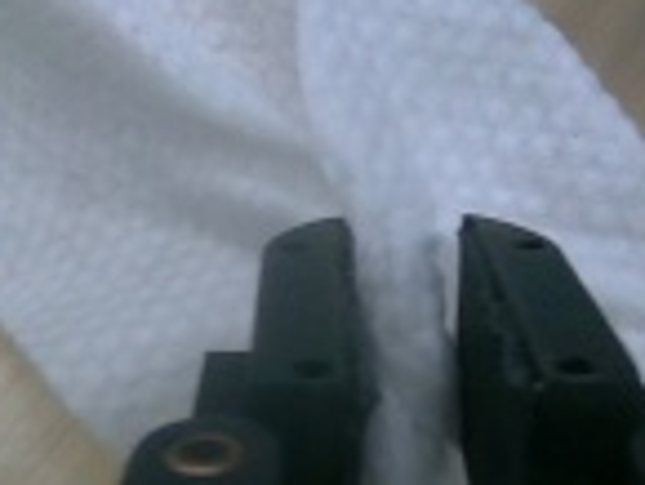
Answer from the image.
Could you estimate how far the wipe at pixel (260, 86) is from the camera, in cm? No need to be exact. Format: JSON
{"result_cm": 10}
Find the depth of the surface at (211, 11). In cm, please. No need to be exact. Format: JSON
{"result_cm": 10}
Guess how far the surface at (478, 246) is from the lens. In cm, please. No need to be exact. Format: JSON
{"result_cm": 9}
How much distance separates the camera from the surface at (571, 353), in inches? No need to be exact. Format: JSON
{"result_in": 3}
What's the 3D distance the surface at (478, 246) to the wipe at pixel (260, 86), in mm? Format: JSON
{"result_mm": 28}
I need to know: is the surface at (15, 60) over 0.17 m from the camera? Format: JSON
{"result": false}
